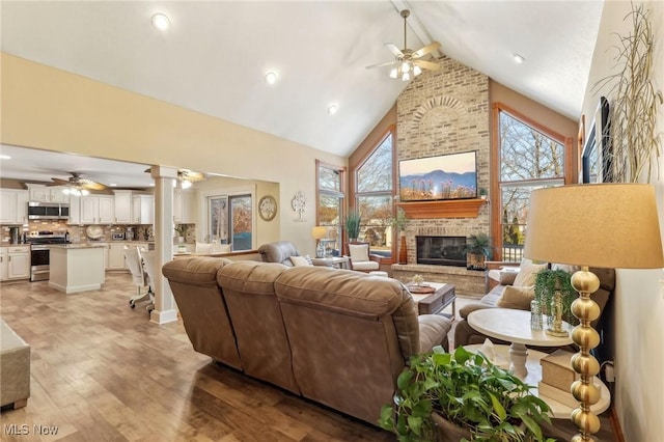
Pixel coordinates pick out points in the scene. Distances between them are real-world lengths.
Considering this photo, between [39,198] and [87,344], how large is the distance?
22.3 feet

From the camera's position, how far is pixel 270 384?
262 centimetres

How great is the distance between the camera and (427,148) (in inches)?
274

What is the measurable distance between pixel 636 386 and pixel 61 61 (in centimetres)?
544

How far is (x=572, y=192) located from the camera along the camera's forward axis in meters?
1.11

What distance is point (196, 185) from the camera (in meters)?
8.63

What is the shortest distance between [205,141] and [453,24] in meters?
4.11

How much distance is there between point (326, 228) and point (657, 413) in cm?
586

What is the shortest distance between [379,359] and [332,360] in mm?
345

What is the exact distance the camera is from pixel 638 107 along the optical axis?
4.91 feet

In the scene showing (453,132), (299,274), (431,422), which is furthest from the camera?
(453,132)

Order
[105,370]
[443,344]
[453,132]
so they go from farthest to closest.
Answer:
[453,132] > [105,370] > [443,344]

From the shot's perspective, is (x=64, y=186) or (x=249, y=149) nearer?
(x=249, y=149)

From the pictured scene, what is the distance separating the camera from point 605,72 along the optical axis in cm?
256

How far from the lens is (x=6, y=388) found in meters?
2.26

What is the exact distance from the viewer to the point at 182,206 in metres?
8.64

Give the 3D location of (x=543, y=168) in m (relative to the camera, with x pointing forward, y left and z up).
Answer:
(5.89, -3.86, 0.96)

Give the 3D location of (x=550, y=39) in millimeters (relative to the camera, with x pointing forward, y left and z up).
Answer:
(3617, -2449, 2031)

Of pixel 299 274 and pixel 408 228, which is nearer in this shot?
pixel 299 274

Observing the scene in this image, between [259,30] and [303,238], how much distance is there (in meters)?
3.85

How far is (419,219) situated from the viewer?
704cm

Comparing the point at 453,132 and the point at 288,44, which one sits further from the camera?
the point at 453,132

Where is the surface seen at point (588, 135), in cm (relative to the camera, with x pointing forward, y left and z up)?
(349, -278, 93)
